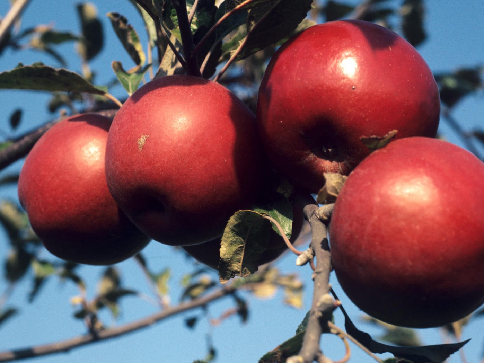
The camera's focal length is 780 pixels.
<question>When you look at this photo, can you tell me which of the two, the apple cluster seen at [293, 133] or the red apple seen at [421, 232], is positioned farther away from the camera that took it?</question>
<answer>the apple cluster</answer>
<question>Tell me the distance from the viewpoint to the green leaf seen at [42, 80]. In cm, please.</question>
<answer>~39.9cm</answer>
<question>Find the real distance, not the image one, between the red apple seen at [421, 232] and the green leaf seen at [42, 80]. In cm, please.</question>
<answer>~22.1cm</answer>
